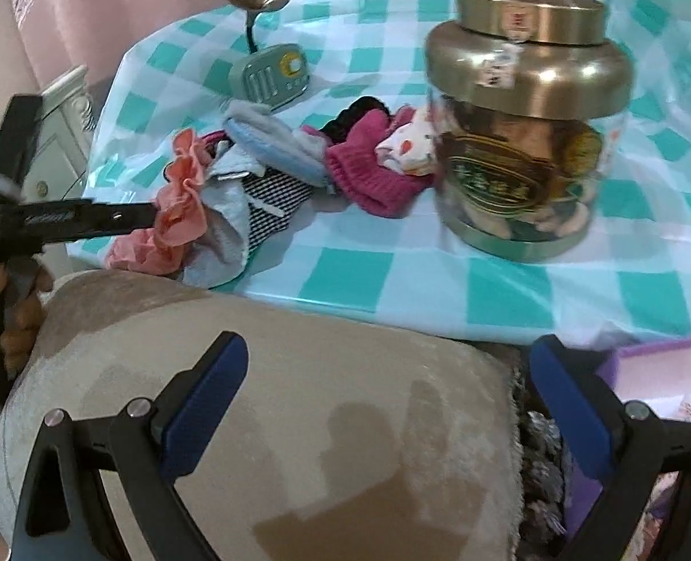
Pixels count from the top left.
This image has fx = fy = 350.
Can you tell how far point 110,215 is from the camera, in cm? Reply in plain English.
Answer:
It's about 19.2 cm away.
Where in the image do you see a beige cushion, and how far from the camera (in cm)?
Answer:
282,420, 16.2 cm
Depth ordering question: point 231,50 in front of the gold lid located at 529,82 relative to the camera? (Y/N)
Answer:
N
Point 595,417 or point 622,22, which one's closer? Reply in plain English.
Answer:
Point 595,417 is nearer.
